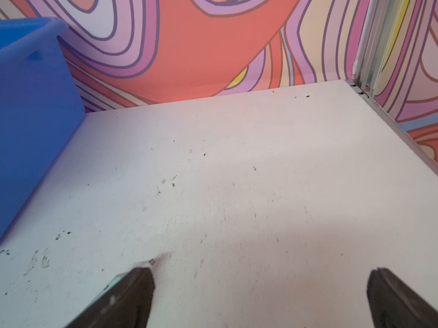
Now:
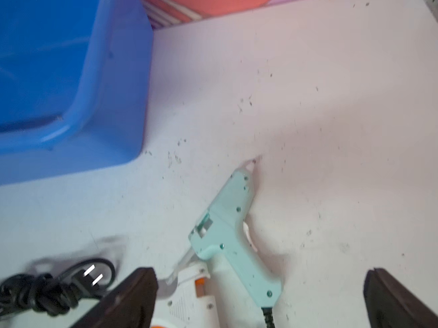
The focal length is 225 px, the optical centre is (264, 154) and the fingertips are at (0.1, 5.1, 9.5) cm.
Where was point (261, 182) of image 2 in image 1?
[160, 295]
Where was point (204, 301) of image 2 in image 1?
out of view
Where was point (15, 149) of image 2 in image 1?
out of view
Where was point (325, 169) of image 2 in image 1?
[257, 272]
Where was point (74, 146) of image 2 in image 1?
out of view
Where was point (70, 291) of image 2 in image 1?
out of view
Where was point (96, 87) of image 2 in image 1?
out of view
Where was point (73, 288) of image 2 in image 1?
out of view
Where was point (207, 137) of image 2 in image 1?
[102, 228]
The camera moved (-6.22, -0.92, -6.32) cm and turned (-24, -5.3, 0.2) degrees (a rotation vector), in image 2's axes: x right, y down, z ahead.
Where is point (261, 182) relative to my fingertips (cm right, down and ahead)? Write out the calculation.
Same point in image 1: (160, 295)
Lens distortion: small
With the camera's turn undone = (160, 295) rotated by (24, 5.3, -0.2) degrees = (197, 184)
Shift in x = 197 - 261 = -64 px
Pixels from centre = 197 - 264 = -67 px
Depth = (focal length × move right - pixels from centre × move ahead) / shift = (225 × (-6.22) - (-67) × (-6.32)) / (-64) = (-1399.5 - 423.44) / (-64) = -1822.94 / (-64) = 28.5 cm
Right of the camera ≈ -0.4 cm
Down from the camera ≈ 3.3 cm
Offset = (right, down, depth) - fingertips = (-0.4, 3.3, 28.5) - (0.1, 5.1, 9.5) = (-0.5, -1.8, 19.0) cm
Between the fingers? no
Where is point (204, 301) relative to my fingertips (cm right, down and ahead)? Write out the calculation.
Same point in image 1: out of view, so can't triangulate
Depth by eye ≈ 22.2 cm
Right of the camera ≈ -5.9 cm
Down from the camera ≈ 13.6 cm
Offset = (right, down, depth) - fingertips = (-5.9, 13.6, 22.2) - (0.1, 5.1, 9.5) = (-6.0, 8.5, 12.7) cm
Between the fingers? no
